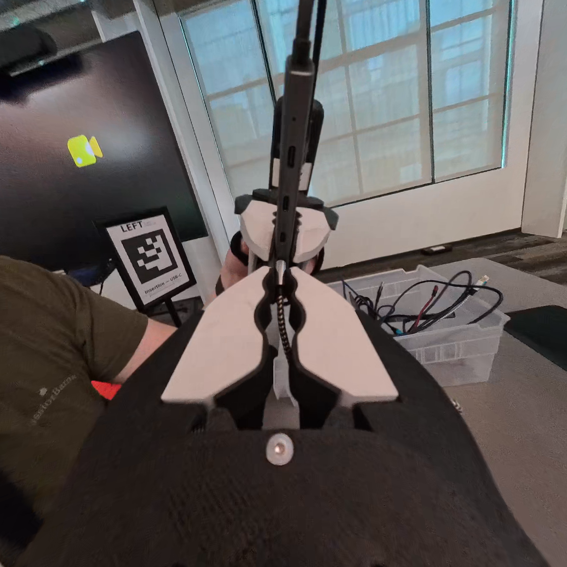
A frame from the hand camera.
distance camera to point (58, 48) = 2.22 m
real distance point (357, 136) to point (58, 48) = 2.98 m
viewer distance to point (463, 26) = 2.23 m
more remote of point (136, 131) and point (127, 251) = point (136, 131)
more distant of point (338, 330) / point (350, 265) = point (350, 265)
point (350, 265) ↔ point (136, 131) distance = 2.44 m
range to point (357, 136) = 2.57 m
